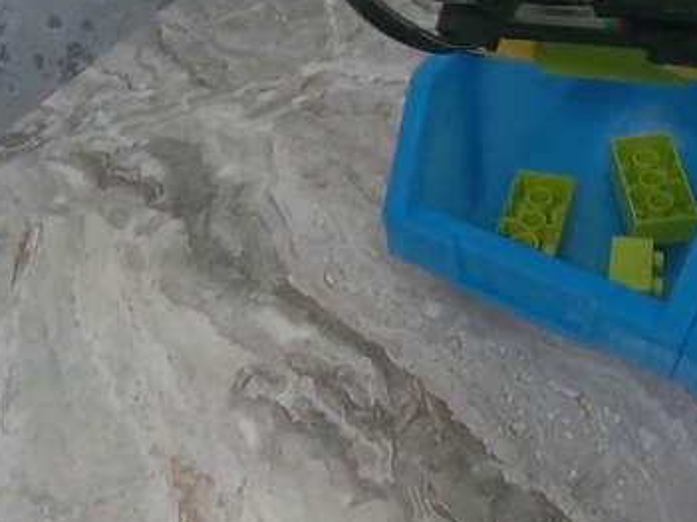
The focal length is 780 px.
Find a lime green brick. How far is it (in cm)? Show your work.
Position in the image: (650, 181)
Endpoints: (619, 200), (685, 180)
Size in the image = sqrt((685 - 619)^2 + (200 - 180)^2) = 69 px
True size: about 3.6 cm
Depth = focal length * true size / size in the image = 780 * 3.6 / 69 = 40.7 cm
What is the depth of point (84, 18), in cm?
63.6
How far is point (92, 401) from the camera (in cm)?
41.6
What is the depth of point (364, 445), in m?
0.38
